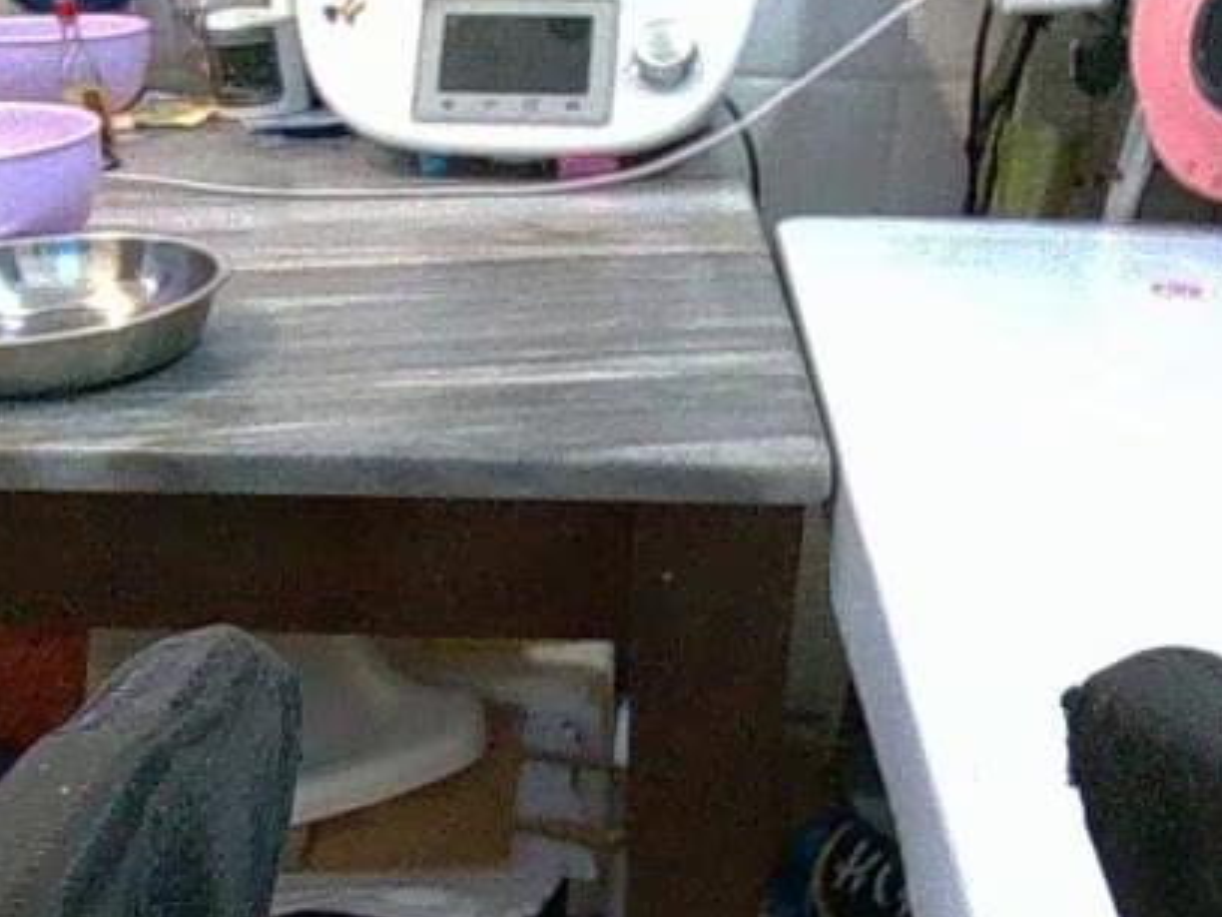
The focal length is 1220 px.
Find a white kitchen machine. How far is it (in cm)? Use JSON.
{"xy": [459, 37], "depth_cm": 72.0}
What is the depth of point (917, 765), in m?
0.265
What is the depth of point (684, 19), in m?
0.701
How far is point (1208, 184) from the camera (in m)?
0.630
